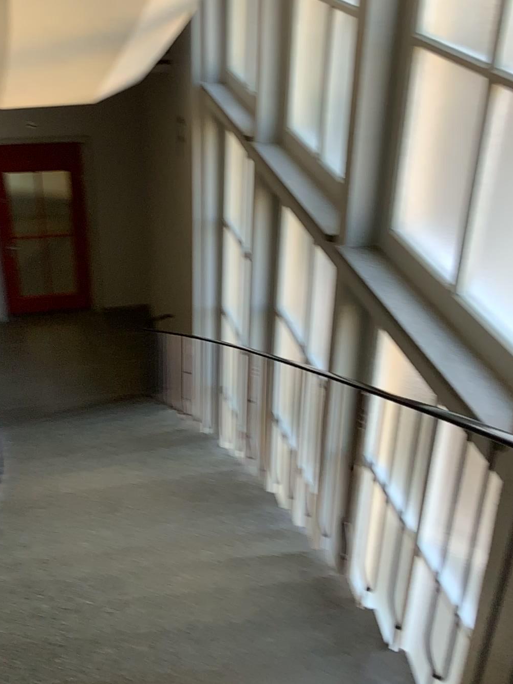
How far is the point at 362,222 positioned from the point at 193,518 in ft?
5.63

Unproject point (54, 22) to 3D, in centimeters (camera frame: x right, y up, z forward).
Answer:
(-118, 186, 464)

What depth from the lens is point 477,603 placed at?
2.60 metres

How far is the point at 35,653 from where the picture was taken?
2697 mm

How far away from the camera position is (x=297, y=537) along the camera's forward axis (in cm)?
390

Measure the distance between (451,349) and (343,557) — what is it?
117 centimetres

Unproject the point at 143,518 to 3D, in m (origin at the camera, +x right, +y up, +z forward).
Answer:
(-0.57, -0.88, 4.15)

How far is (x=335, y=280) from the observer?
4.03 metres

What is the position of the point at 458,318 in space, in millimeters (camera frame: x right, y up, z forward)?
(780, 90, 3133)

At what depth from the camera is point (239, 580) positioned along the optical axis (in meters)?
3.31

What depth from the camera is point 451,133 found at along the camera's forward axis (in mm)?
3240

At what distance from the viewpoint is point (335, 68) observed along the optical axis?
3513mm

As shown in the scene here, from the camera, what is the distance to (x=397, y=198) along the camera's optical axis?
3631 millimetres

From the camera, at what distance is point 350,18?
3.30m

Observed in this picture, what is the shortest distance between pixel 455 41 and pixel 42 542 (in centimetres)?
282
